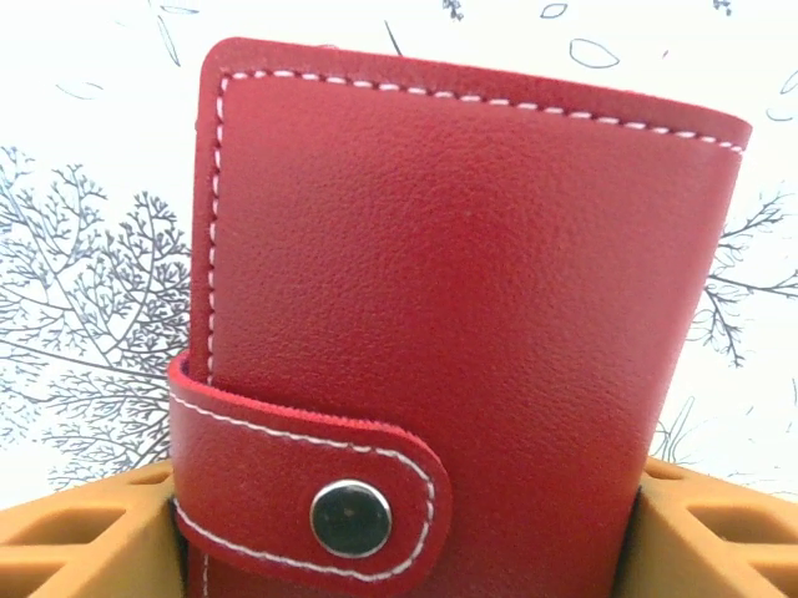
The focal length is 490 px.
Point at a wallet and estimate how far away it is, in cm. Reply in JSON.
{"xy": [450, 261], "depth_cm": 5.3}
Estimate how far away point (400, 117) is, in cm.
5.1
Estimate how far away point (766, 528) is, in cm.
6.6
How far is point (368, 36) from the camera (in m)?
0.077
